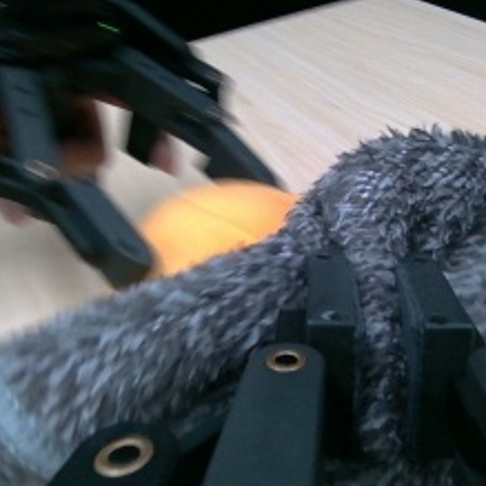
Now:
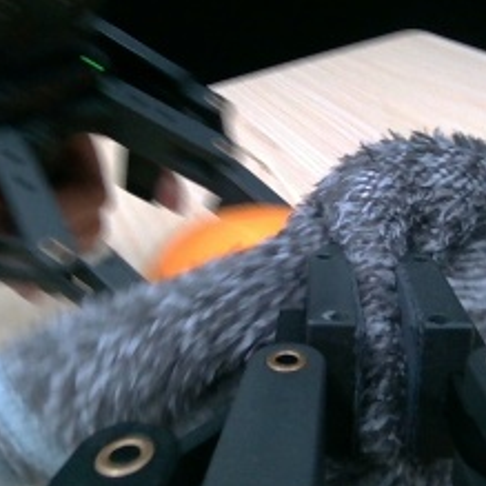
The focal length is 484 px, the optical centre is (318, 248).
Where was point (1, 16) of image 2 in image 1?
out of view
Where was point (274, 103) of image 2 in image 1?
[246, 61]
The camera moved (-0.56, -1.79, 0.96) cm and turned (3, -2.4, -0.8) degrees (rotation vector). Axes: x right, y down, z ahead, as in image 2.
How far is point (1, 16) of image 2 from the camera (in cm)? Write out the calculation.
In image 1: out of view, so can't triangulate
Depth ≈ 13.9 cm
